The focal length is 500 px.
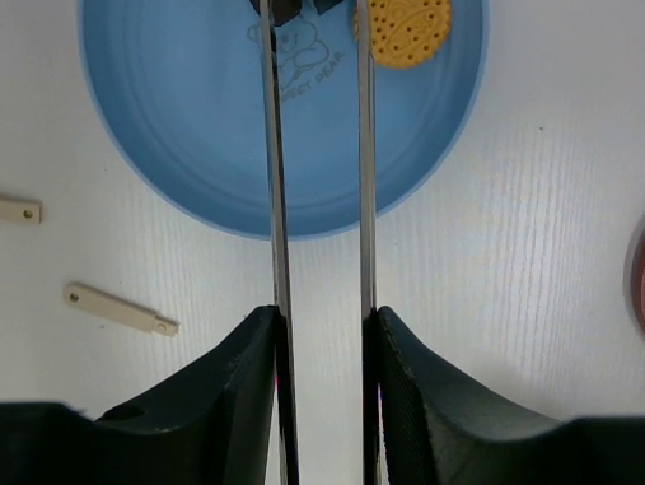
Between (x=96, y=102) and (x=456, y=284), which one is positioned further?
(x=456, y=284)

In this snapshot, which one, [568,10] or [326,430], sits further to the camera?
[326,430]

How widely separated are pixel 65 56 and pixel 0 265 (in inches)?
5.31

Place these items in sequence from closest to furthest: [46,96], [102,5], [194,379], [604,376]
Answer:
[194,379] < [102,5] < [46,96] < [604,376]

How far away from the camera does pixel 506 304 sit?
29.6 cm

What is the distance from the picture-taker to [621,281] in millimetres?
288

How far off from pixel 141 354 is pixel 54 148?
0.446ft

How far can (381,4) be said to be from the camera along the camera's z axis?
24.6cm

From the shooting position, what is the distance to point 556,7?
0.842 feet

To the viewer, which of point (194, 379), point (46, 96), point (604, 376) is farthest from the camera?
point (604, 376)

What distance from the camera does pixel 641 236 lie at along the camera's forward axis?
0.922ft

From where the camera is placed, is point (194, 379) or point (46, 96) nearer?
point (194, 379)

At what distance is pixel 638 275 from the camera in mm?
283

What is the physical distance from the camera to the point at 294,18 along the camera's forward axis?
0.847 ft

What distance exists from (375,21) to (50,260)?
236mm

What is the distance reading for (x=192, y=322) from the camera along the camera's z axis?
30.9 cm

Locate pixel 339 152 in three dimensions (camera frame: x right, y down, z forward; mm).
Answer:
(9, -49, 274)

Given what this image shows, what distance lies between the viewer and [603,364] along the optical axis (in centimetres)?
30.1

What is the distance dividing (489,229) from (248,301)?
14.8 centimetres

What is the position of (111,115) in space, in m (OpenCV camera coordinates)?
(-0.111, -0.067, 0.262)

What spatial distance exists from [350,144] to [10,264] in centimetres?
22.2

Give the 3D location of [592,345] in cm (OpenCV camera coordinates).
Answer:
(16.4, 6.3, 29.8)

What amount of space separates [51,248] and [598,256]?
326 mm
